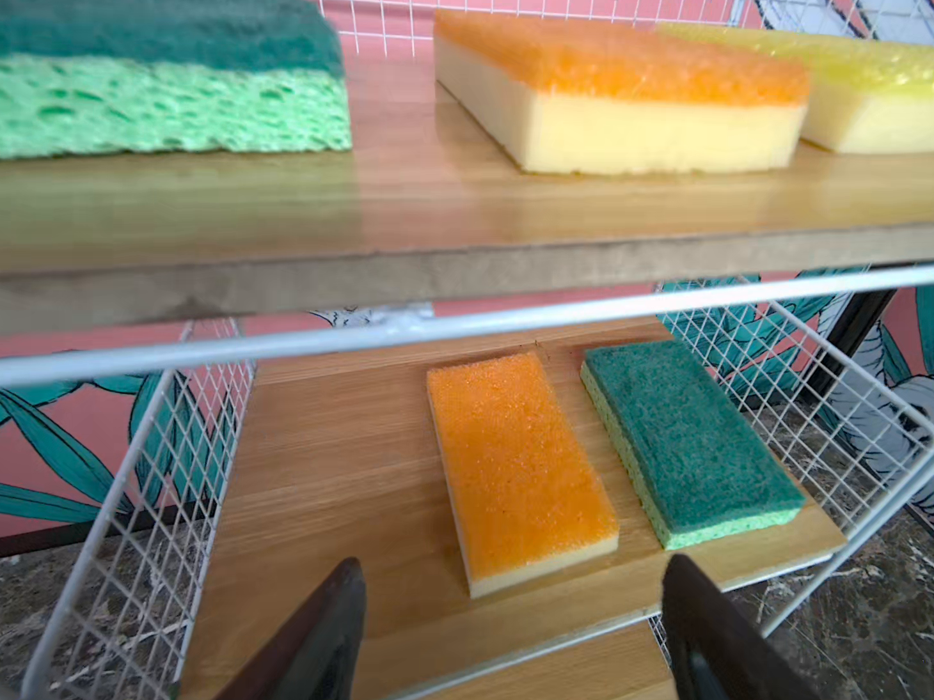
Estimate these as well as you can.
Q1. If this photo were printed on thin paper and viewed through the back against a light, would the rectangular orange foam sponge at [529, 498] appear to the right or left of the dark green scouring-faced sponge at [712, 485]?
A1. right

Q2. Measuring sideways from the dark green scouring-faced sponge at [712, 485], which edge of the frame, left or right, could a ruler reach in the shortest distance?
A2. right

